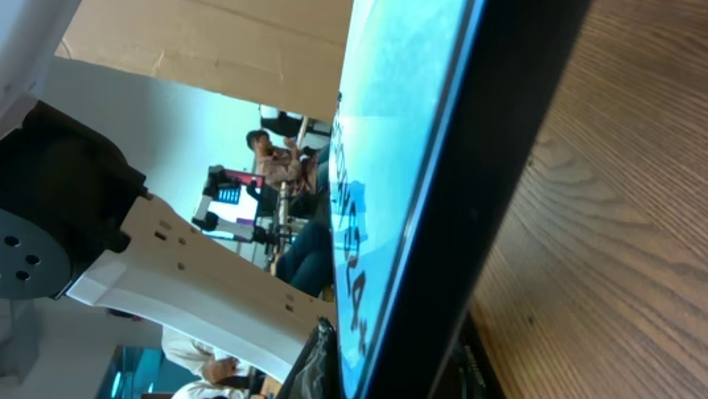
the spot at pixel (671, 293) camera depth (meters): 0.250
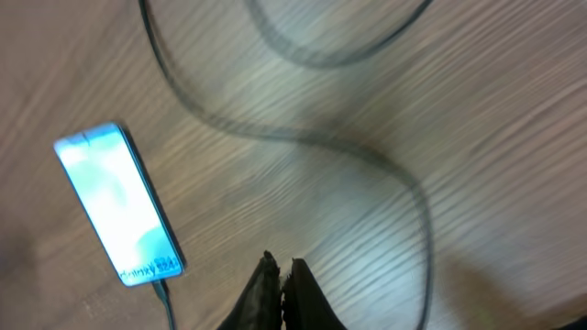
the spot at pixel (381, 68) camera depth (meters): 0.257
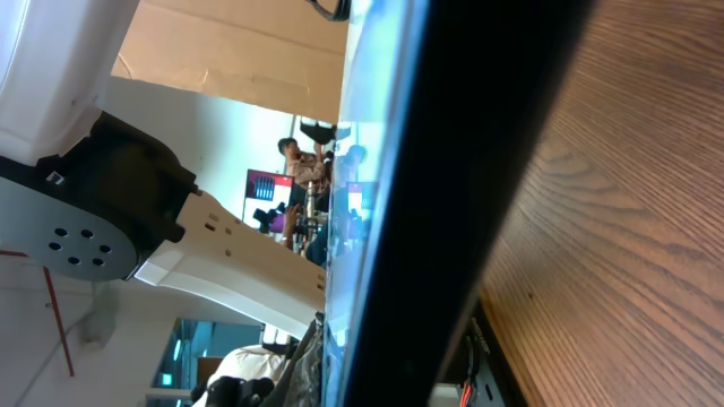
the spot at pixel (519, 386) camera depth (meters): 0.344
